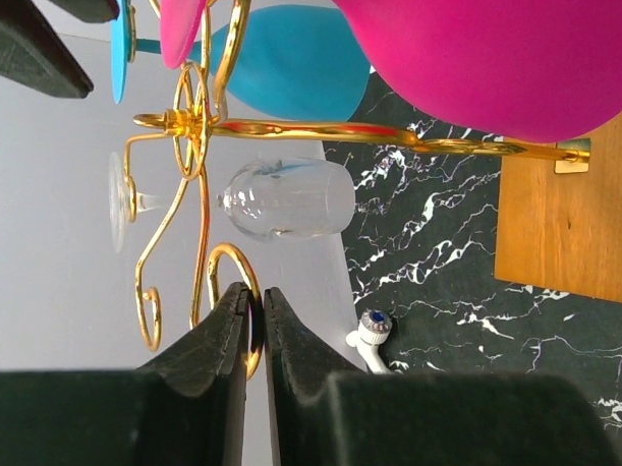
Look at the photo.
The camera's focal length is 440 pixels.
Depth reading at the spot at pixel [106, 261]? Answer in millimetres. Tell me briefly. Approximately 508 millimetres.
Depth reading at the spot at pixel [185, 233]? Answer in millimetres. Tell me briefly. Approximately 565 millimetres.
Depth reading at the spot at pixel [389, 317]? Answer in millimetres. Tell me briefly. Approximately 565 millimetres.
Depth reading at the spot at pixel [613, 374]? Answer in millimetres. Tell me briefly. Approximately 356 millimetres.
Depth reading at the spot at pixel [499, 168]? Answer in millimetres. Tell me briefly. Approximately 439 millimetres.
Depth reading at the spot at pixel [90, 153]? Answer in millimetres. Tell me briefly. Approximately 538 millimetres.
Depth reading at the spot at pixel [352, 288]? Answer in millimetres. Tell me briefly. Its depth is about 640 millimetres.
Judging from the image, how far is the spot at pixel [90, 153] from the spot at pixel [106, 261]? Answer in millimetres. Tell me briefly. 146 millimetres
